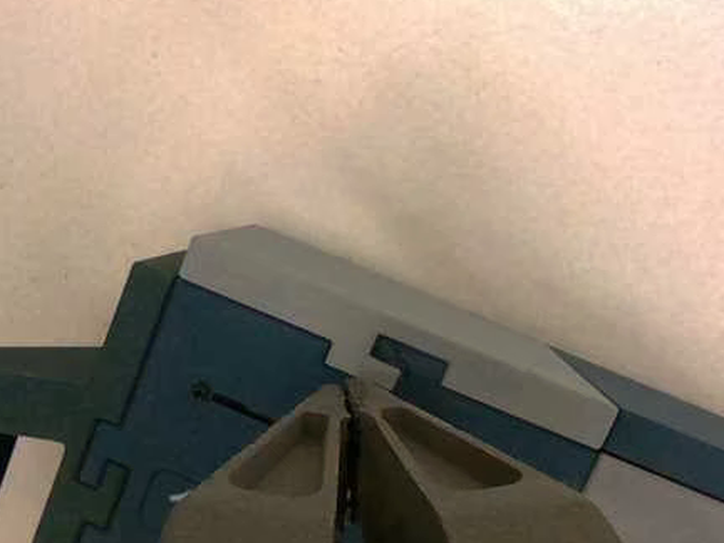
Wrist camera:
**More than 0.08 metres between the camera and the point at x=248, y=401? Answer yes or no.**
Yes.

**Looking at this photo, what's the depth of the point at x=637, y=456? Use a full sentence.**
The distance from the camera to the point at x=637, y=456 comes out to 0.159 metres.

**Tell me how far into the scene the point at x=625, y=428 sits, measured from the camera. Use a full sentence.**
The distance from the camera to the point at x=625, y=428 comes out to 0.158 metres.

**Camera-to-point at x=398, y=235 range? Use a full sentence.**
The camera is separated from the point at x=398, y=235 by 0.244 metres.

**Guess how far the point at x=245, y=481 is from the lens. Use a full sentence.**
The distance from the camera to the point at x=245, y=481 comes out to 0.089 metres.

